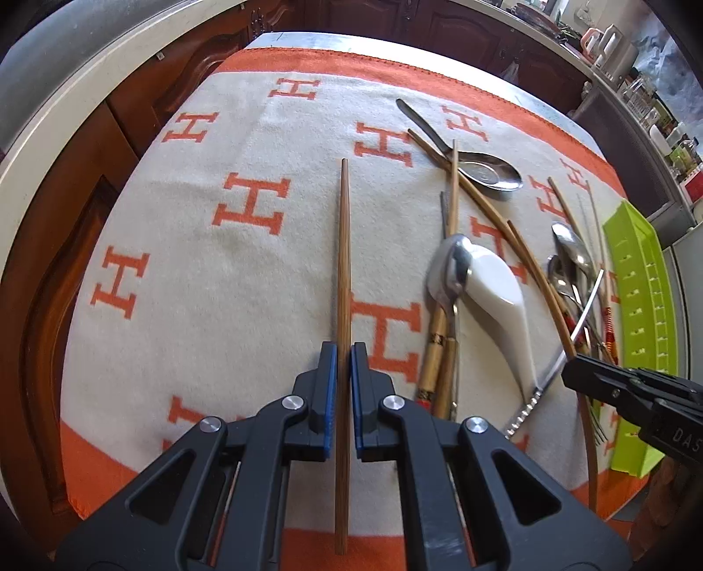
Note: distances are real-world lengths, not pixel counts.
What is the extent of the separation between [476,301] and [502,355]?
0.04m

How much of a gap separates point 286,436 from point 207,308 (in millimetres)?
94

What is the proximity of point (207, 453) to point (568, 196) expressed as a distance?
350 millimetres

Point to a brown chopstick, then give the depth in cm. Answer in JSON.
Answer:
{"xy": [343, 281], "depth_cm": 14.6}

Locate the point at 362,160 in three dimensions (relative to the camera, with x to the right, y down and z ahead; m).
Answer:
(0.013, -0.085, 0.185)

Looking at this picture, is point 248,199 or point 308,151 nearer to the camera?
point 248,199

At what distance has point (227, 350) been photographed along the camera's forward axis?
0.425 feet

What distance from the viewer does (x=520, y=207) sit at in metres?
0.19

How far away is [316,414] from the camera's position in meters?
0.07

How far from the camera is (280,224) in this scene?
15.9 centimetres

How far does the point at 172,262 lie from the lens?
0.14 metres

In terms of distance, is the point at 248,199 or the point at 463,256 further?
the point at 248,199

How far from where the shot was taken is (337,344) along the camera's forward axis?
0.13 metres

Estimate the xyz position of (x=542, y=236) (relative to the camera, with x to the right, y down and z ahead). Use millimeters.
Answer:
(167, -33, 182)

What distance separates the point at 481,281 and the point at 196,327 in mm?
165

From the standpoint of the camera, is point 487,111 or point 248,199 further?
point 487,111

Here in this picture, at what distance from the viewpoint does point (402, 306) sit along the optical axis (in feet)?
0.49

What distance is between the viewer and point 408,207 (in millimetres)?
174
